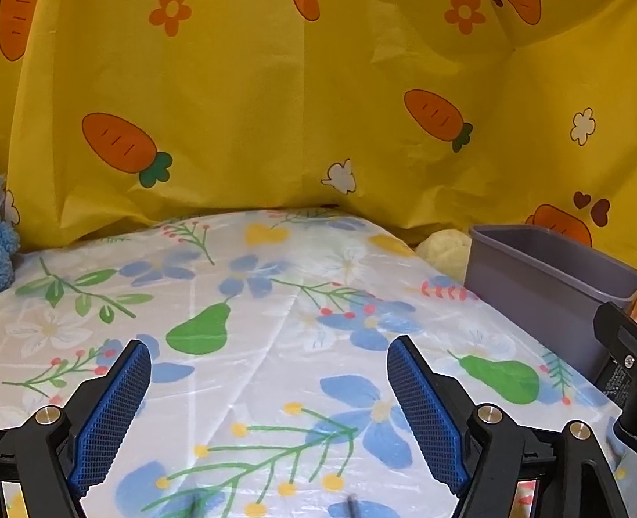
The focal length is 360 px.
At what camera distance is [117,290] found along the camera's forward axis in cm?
37.2

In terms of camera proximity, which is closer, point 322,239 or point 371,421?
point 371,421

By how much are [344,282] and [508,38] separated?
607 mm

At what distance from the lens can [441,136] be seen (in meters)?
0.631

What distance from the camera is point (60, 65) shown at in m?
0.318

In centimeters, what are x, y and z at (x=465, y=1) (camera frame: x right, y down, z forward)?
(28.7, -45.5, 47.3)

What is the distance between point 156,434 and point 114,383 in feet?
0.565

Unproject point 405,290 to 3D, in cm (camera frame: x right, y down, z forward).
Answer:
(10.4, 3.7, 41.3)

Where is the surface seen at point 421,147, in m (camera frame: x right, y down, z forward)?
(0.202, -0.210, 0.634)

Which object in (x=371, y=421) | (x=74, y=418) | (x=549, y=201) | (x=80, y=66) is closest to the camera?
(x=74, y=418)

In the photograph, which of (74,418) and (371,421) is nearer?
(74,418)

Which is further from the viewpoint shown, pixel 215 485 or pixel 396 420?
pixel 396 420

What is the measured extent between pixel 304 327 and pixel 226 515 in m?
0.201

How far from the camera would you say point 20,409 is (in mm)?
191

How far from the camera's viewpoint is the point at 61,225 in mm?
398

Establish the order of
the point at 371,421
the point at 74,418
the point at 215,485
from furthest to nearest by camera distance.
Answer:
1. the point at 371,421
2. the point at 215,485
3. the point at 74,418

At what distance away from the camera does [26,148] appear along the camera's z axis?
13.00 inches

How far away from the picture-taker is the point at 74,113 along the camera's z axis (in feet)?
1.288

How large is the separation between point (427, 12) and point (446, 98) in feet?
0.554

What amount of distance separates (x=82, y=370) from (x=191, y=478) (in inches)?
5.96

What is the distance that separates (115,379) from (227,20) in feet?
1.548

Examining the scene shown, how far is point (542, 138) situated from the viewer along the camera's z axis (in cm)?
56.0

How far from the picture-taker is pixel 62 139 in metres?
0.373
